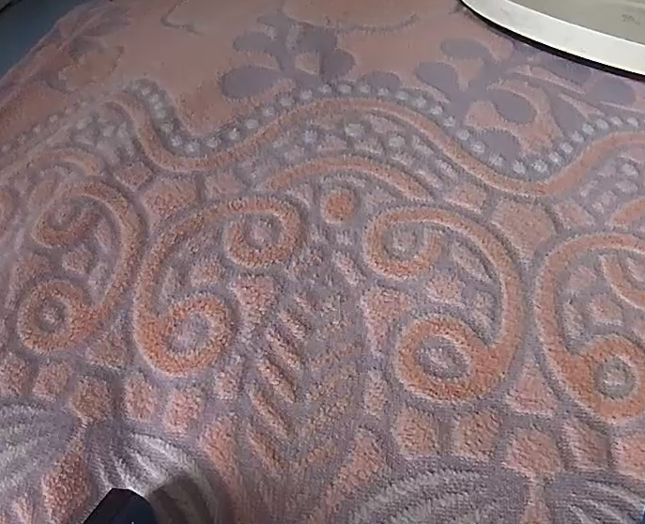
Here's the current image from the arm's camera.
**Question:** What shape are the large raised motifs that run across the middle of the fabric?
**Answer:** Curled scrolls or spirals

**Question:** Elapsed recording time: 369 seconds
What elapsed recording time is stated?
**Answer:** 369 seconds

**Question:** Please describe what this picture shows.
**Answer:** The picture shows a textured fabric in pink, orange and greyish purple with scrolls, dots and leaf motifs, with part of a pale, curved-edged object at the top right and a dark object at the bottom edge.

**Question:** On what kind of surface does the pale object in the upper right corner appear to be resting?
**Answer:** A patterned, towel-like fabric

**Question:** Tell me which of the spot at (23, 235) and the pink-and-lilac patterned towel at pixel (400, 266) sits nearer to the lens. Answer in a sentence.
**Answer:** The pink-and-lilac patterned towel at pixel (400, 266) is closer to the camera.

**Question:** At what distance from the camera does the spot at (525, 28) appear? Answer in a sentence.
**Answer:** It's about 0.19 meters away.

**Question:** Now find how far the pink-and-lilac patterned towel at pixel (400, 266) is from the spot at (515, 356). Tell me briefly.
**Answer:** Best guess: 0.04 meters.

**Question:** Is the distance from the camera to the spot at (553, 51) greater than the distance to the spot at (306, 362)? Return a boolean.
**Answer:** true

